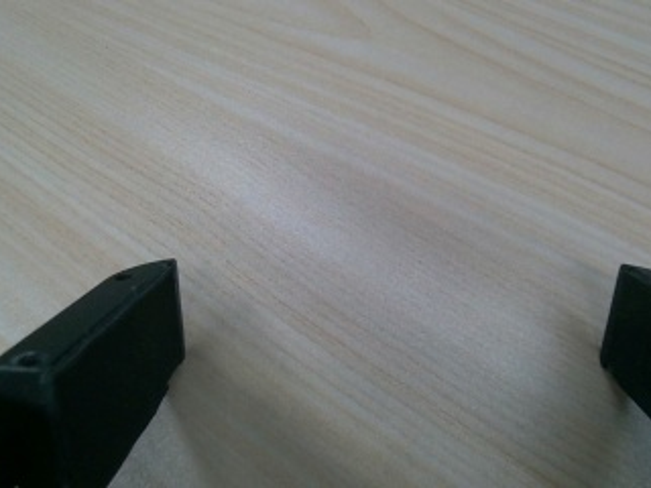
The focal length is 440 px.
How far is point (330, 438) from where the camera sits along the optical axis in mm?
91

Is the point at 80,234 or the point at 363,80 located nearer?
the point at 80,234

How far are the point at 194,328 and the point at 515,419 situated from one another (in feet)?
0.242

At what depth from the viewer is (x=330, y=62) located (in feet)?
0.460

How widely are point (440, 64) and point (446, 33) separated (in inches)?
0.58

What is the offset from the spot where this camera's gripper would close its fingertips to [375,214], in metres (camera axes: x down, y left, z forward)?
(-0.014, 0.001, 0.003)

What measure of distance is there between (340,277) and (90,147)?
81 millimetres

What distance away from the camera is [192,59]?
0.143 metres

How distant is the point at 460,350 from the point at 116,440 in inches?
2.73

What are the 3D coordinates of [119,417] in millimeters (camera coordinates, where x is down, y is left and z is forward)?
(24, 28, 62)

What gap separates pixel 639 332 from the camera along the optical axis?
0.242 feet

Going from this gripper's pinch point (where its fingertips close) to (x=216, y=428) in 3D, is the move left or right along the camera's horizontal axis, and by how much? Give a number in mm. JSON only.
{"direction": "left", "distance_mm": 37}

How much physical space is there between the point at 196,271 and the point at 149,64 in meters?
0.076

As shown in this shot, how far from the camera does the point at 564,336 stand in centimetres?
9.9

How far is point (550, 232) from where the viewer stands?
0.362 ft

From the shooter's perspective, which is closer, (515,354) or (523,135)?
(515,354)

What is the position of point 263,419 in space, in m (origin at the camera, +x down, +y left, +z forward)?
(0.037, 0.013, 0.094)

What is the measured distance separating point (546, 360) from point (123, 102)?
136 mm

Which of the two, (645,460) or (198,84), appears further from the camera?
(198,84)

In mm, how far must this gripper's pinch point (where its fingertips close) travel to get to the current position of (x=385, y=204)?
17

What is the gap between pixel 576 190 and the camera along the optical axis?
0.115 m

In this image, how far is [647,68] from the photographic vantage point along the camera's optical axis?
0.441ft

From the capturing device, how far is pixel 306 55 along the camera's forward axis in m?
0.142

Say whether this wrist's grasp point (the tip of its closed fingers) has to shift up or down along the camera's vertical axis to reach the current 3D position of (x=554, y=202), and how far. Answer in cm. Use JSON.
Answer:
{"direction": "up", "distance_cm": 1.8}

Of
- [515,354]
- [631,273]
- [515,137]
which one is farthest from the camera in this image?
[515,137]

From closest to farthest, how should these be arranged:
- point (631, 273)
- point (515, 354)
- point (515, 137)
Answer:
point (631, 273) → point (515, 354) → point (515, 137)

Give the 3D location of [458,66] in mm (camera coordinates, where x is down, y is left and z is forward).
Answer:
(-56, -42, 138)
